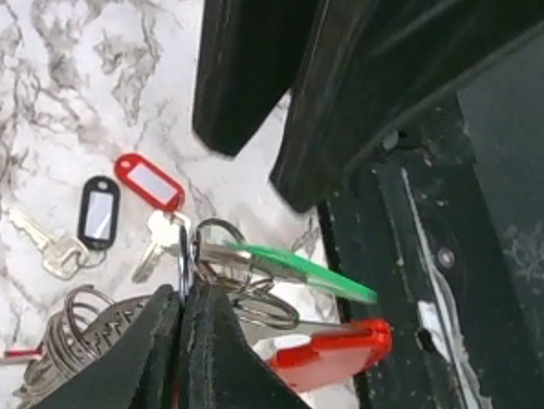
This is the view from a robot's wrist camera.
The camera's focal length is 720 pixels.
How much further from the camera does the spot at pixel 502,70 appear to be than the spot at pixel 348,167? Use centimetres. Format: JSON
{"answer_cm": 41.8}
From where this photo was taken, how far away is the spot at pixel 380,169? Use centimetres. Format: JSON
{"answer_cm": 49.7}
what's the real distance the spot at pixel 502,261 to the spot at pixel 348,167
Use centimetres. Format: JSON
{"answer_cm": 36.4}
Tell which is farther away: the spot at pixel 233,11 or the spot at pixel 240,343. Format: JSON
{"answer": "spot at pixel 233,11"}
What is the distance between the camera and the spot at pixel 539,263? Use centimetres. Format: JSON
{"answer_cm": 50.6}
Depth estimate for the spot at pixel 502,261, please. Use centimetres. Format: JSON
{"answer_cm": 49.6}
